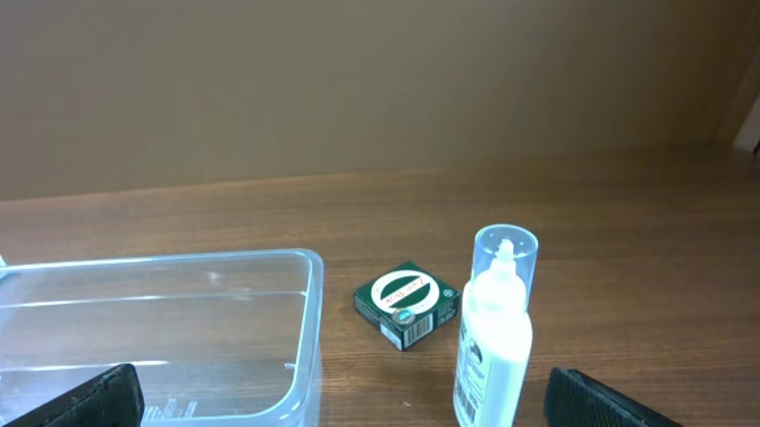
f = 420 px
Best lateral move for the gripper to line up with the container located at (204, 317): left.
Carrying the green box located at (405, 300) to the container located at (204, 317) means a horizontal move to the left in the frame.
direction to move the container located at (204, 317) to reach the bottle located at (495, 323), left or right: right
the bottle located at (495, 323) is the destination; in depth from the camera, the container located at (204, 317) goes closer
